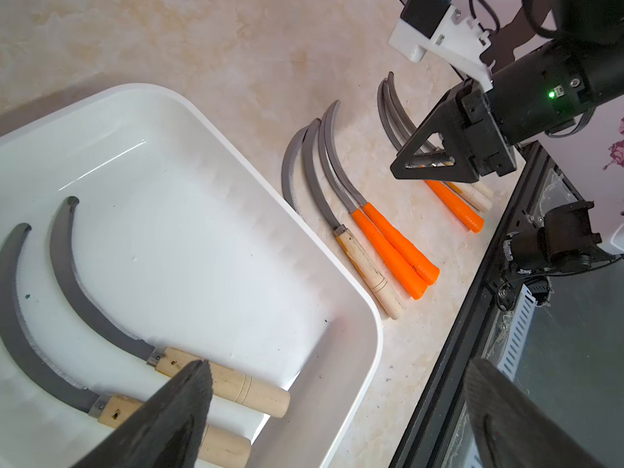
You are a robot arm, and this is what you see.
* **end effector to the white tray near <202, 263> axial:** 197 mm
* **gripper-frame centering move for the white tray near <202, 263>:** left: 140 mm / down: 105 mm
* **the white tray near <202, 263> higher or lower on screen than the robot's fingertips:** higher
